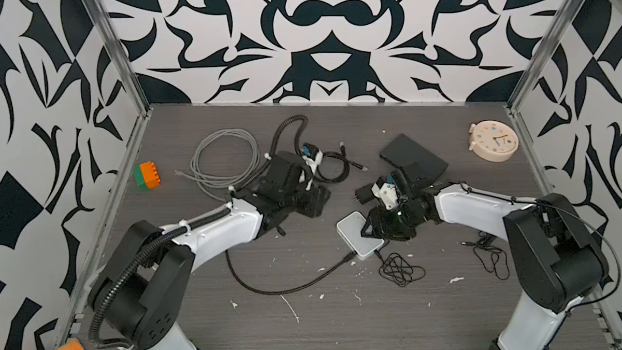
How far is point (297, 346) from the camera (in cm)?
80.5
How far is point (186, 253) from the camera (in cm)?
47.4
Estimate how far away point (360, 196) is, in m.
1.014
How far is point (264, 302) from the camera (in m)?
0.860
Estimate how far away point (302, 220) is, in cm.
81.8
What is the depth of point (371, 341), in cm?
81.3
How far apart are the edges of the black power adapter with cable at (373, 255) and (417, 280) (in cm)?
11.1
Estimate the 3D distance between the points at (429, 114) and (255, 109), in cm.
56.7
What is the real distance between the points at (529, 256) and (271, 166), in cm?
42.6
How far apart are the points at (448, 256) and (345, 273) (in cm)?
24.8
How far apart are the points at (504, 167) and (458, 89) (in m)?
0.297
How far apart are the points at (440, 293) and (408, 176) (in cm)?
29.1
